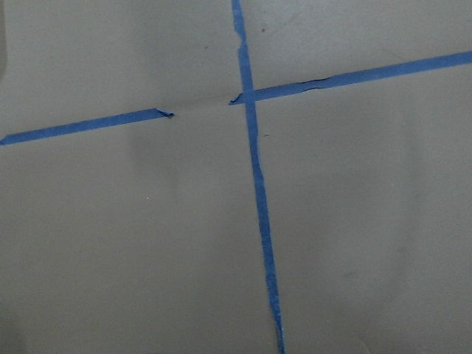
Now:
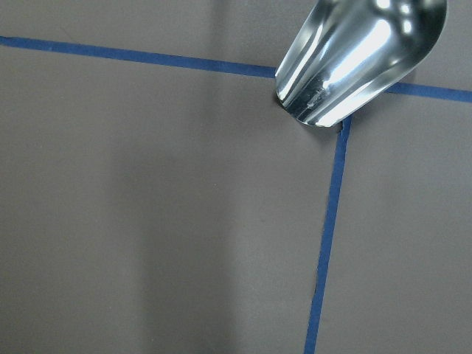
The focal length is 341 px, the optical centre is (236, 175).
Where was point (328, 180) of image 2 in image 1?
out of view
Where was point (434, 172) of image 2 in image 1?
out of view
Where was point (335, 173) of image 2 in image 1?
out of view
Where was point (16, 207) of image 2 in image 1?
[376, 261]
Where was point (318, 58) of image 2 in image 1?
out of view
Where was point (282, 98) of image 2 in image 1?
out of view
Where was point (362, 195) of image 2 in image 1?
out of view
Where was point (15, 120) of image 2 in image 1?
[352, 164]
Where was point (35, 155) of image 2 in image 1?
[386, 197]
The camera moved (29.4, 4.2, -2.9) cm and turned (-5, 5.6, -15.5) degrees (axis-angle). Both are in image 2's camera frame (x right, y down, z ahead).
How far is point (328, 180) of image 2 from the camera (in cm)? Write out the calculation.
In image 1: out of view, so can't triangulate
Depth ≈ 32.0 cm
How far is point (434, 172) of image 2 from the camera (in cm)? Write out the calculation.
In image 1: out of view, so can't triangulate
Depth ≈ 31.3 cm
